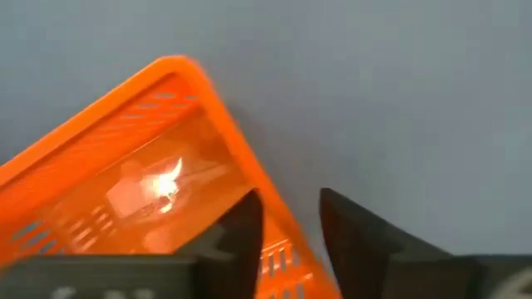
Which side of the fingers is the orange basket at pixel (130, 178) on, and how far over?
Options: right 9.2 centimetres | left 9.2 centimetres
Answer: left 9.2 centimetres
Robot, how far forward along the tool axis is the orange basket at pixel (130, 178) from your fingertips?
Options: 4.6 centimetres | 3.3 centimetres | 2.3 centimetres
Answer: 4.6 centimetres
